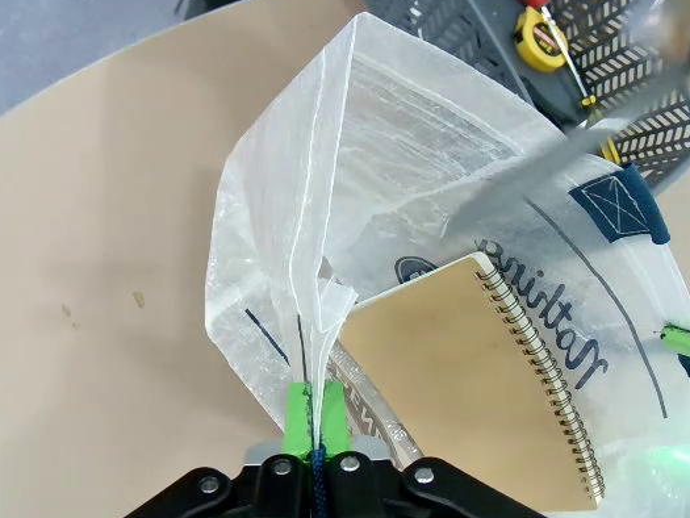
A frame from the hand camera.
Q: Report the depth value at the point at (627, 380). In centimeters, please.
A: 24.9
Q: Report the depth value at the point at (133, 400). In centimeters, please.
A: 33.3
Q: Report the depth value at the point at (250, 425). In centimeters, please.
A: 35.6
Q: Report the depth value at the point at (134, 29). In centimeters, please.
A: 120.0
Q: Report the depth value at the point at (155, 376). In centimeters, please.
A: 33.9
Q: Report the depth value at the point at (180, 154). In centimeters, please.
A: 35.3
